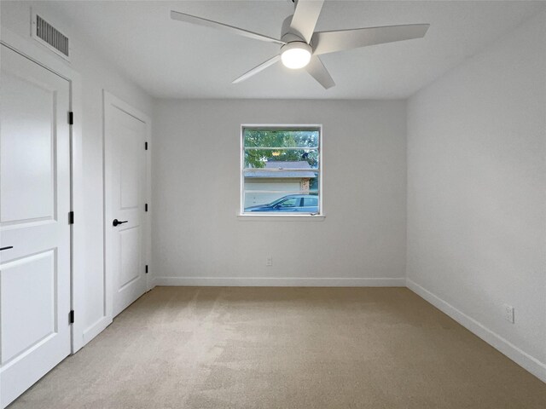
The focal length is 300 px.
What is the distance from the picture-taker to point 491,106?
97.9 inches

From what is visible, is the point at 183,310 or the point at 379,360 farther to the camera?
the point at 183,310

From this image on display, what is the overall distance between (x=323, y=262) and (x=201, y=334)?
6.31 feet

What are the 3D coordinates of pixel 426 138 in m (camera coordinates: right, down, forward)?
(1.79, -0.77, 3.48)

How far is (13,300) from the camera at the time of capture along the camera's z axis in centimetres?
178

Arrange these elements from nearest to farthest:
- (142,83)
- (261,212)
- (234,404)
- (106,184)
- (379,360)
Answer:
(234,404) → (379,360) → (106,184) → (142,83) → (261,212)

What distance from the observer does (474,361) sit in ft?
7.30

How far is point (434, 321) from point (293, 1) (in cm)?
299

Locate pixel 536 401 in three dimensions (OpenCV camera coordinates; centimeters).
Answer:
(158, 119, 180)

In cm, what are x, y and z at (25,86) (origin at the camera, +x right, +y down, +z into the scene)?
(-153, -73, 185)

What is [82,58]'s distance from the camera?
2.42 meters

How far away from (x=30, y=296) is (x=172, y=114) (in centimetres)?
272

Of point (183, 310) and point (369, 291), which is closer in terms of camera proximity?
point (183, 310)

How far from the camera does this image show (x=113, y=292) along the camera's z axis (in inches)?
117

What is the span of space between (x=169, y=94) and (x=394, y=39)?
288 centimetres

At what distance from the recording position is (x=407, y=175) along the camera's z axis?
3.97m

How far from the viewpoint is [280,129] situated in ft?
13.5

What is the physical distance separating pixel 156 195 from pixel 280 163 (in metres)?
1.71

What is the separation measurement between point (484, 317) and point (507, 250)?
0.65 meters

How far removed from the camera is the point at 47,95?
2.03m

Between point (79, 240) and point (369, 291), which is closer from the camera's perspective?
point (79, 240)

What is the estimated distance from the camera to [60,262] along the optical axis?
2.16 metres

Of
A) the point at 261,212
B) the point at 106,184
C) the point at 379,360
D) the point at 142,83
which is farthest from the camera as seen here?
the point at 261,212
